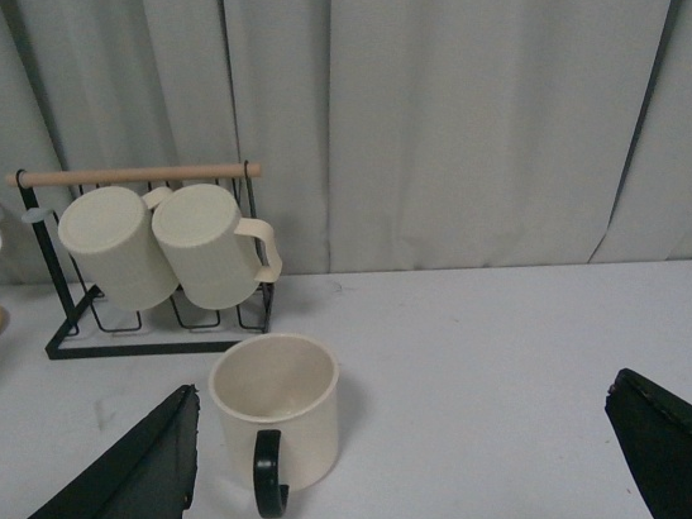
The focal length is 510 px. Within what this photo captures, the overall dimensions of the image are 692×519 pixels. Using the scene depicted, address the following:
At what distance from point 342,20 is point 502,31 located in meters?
0.150

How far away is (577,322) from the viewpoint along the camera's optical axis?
1.819 feet

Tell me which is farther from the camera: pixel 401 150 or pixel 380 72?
pixel 401 150

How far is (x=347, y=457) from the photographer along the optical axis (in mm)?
398

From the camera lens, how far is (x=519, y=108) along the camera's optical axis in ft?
1.693

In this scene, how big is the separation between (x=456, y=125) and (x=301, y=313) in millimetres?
264

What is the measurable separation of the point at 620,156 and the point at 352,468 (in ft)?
1.426

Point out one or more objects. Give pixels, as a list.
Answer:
- cup (276, 409)

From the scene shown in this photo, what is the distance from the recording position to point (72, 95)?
0.492m

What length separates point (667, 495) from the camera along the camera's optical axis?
8.3 centimetres

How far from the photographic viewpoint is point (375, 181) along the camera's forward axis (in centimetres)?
55.9

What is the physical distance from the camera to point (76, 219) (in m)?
0.426

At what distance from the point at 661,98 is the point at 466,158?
0.657 feet

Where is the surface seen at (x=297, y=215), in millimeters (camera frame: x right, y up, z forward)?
(-56, 50, 586)

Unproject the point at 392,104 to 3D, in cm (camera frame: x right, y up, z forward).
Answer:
(4.6, 15.3, 50.3)

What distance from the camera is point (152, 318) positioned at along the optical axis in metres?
0.547

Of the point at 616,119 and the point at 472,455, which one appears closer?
the point at 472,455

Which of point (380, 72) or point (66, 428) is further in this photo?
point (380, 72)
